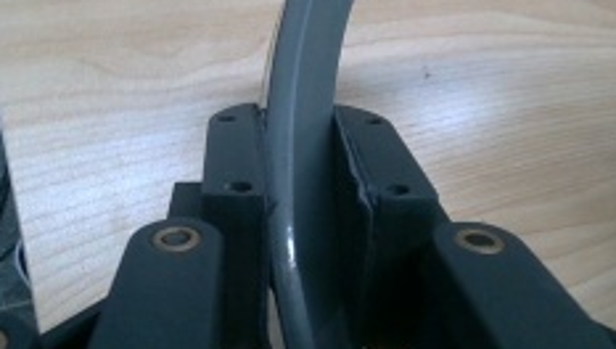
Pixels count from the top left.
Q1. I want to know how far the surface at (284,136) is from the wooden table at (122,1). Reply in plain English.
A1. Best guess: 16 centimetres.

Q2. Checking: how far is the surface at (376,104) from my camera right now? Reply in plain English.
A2. 26 centimetres or so.

Q3. distance the surface at (376,104) and the surface at (585,133)
Reply in plain English.
A3. It comes to 11 centimetres.

Q4. For this photo, is the wooden table at (122,1) or the surface at (286,64) closer to the camera? Reply in plain English.
A4. It looks like the surface at (286,64) is nearer.

Q5. Please tell me the depth of the surface at (384,175) as seen from the camera. Reply in plain English.
A5. Maybe 9 centimetres.

Q6. the depth at the surface at (543,122)? Reply in plain English.
A6. About 29 centimetres from the camera.

Q7. is the surface at (474,337) further away than 10 centimetres from cam
Write 1 for yes and 0 for no.
A7. 0

Q8. Nearer to camera: the surface at (284,136), or the surface at (585,133)? Reply in plain English.
A8. It looks like the surface at (284,136) is nearer.

